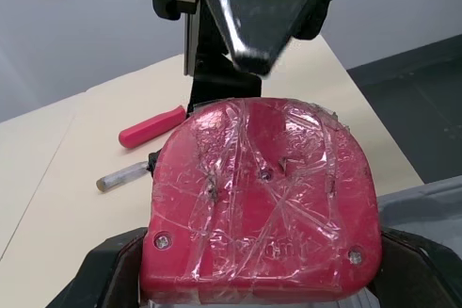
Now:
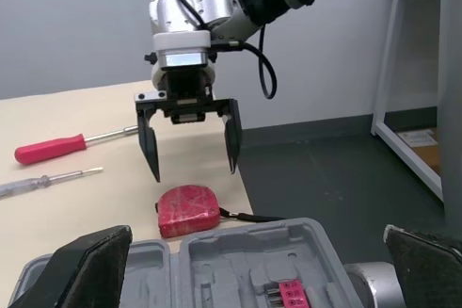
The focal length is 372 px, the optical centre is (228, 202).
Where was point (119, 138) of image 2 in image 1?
hidden
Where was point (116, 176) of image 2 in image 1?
hidden
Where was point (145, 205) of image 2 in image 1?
hidden
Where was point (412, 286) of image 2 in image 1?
on the gripper
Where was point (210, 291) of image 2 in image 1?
hidden
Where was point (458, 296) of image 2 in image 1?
on the gripper
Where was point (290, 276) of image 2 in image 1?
out of view
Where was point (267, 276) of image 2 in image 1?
out of view
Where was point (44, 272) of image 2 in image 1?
on the gripper
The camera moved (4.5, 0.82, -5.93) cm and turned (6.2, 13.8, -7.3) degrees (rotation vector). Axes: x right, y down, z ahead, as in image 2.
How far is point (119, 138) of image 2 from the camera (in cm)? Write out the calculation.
Match in image 1: hidden, so can't triangulate
Depth ~ 49.6 cm
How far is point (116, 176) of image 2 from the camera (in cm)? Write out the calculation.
Match in image 1: hidden, so can't triangulate
Depth ~ 42.5 cm
